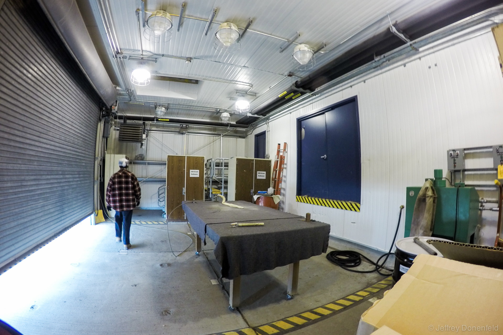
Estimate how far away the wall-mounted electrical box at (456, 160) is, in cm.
267.0
